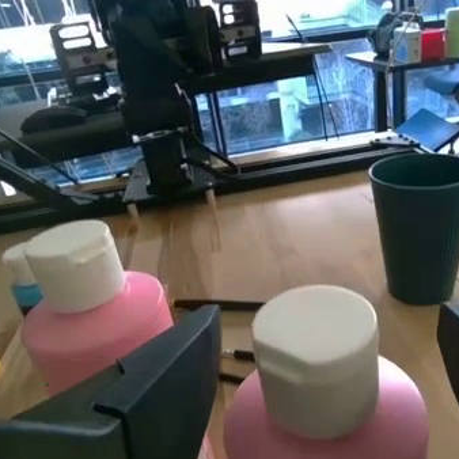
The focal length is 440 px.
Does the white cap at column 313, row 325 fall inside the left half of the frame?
no
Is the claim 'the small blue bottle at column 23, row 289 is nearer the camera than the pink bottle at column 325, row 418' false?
yes
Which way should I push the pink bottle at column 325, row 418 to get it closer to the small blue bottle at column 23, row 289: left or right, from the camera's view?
left
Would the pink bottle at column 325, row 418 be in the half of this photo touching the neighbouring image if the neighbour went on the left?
no
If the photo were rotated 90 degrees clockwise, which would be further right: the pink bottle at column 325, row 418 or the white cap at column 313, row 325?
the white cap
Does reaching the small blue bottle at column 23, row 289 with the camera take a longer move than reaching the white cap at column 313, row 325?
yes
